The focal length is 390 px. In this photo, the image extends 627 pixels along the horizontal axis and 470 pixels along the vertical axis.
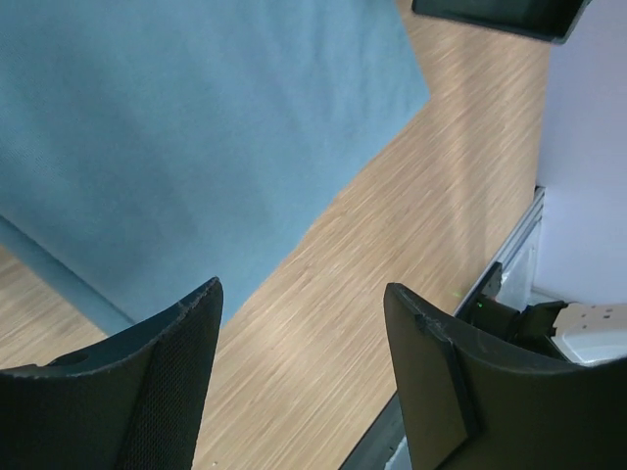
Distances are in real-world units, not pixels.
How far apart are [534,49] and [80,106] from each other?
582 mm

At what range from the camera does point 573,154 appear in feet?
2.18

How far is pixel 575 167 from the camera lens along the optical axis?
0.68 metres

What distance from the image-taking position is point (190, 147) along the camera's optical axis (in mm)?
157

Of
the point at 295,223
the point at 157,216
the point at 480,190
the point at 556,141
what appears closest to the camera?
the point at 157,216

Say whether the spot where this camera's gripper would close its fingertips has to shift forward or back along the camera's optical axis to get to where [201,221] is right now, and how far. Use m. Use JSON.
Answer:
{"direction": "forward", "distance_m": 0.020}

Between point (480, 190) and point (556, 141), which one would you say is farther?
point (556, 141)

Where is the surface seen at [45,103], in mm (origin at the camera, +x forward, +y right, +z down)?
(122, -86, -43)

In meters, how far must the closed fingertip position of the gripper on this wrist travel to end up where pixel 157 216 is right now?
0.07

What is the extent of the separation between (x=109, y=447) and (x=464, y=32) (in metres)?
0.43

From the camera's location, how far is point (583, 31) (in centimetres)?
55.2

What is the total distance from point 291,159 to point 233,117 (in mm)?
38

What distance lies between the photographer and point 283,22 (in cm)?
18.0

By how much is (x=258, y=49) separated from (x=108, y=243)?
0.11 m

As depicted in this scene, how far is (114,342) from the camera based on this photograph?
8.5 cm

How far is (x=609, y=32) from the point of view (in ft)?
1.76

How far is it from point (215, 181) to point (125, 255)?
0.155 feet

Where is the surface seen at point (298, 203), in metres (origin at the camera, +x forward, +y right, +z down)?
(0.204, -0.009, -0.018)

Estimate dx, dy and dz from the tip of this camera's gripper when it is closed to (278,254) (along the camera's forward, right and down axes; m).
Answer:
(0.057, -0.016, -0.009)

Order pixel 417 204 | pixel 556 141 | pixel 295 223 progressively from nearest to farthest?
pixel 295 223 → pixel 417 204 → pixel 556 141

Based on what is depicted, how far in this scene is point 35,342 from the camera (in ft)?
0.59

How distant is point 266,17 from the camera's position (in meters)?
0.17

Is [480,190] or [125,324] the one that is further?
[480,190]

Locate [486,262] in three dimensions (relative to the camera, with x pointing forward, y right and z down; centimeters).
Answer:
(62.4, 28.0, 4.2)

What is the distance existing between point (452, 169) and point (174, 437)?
41.5cm

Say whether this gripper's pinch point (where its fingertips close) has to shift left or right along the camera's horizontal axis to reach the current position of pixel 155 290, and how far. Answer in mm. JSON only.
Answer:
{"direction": "left", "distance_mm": 65}

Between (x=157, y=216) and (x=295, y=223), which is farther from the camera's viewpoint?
(x=295, y=223)
